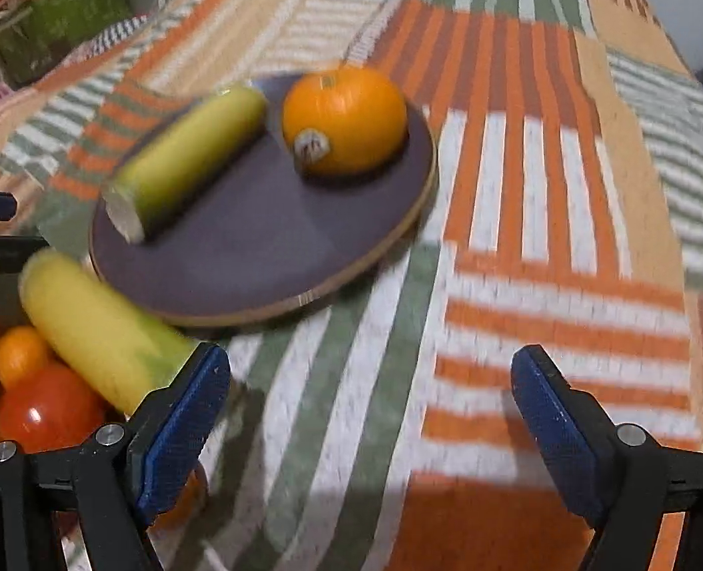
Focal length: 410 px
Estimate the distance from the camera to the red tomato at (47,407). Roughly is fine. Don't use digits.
four inches

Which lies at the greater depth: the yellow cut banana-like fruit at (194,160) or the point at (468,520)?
the yellow cut banana-like fruit at (194,160)

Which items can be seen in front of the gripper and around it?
plate, orange fruits, yellow-green cylindrical pieces, red round item, patterned cloth

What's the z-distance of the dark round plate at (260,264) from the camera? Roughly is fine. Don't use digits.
seven inches

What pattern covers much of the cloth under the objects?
stripes

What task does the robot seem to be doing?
moving produce to or from a plate

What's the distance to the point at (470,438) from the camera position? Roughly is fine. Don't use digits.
five inches

